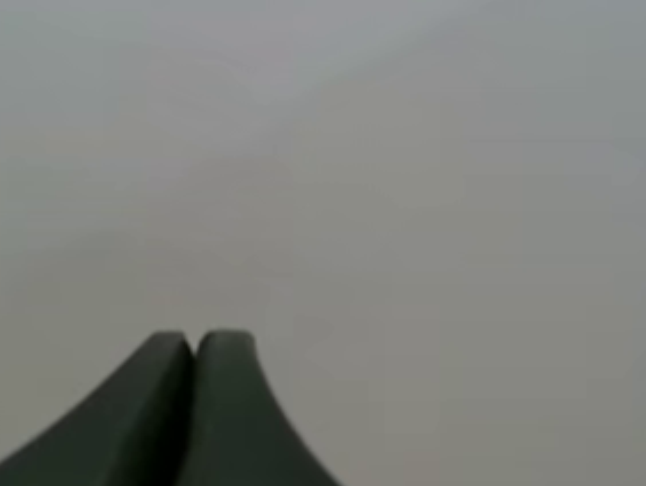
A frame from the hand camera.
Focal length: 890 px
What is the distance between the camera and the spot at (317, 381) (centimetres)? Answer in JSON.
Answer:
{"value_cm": 48.3}
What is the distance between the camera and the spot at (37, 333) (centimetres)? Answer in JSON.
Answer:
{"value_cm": 47.9}
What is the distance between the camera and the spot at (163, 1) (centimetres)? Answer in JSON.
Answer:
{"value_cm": 42.1}
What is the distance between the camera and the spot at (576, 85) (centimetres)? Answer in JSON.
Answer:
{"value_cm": 43.7}
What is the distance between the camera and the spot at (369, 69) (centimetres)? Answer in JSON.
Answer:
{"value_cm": 43.2}
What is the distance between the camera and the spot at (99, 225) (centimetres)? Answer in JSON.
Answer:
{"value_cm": 45.9}
